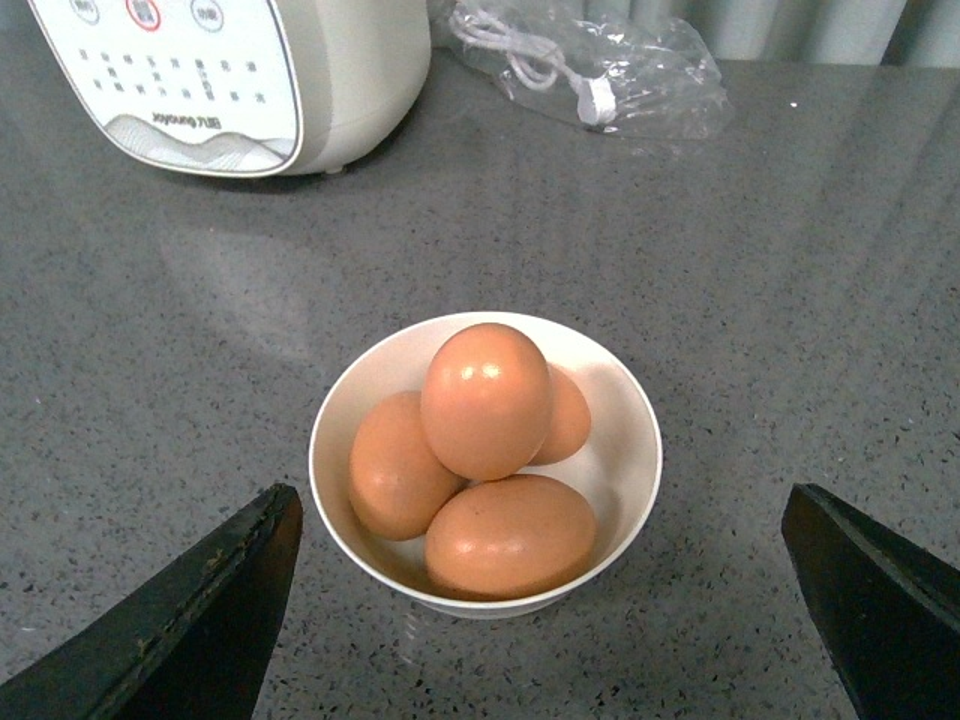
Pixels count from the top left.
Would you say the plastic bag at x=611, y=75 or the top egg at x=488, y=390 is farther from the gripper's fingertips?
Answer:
the plastic bag
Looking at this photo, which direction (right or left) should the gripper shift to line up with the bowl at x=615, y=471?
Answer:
right
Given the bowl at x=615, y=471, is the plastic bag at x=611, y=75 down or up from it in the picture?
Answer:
up
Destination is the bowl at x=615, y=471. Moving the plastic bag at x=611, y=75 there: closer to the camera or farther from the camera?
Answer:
closer
